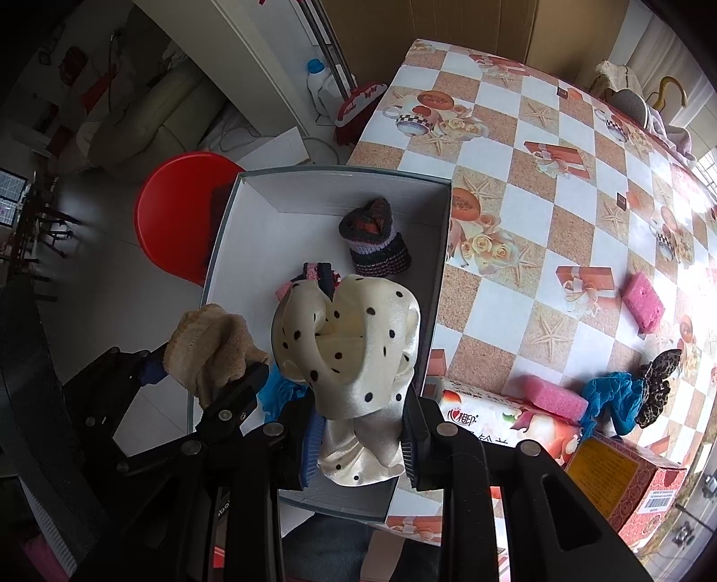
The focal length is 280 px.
At which pixel can you see the shiny dotted cloth, and how far away, in metres? It may not be in the frame, in which case answer NOT_FOUND.
<354, 340>, 0.090 m
Looking at this photo, is the spot at <202, 190> farther from the camera than the spot at <132, 324>?
No.
how far away is the spot at <364, 468> from the camera in this shot
[metres]
Approximately 0.120 m.
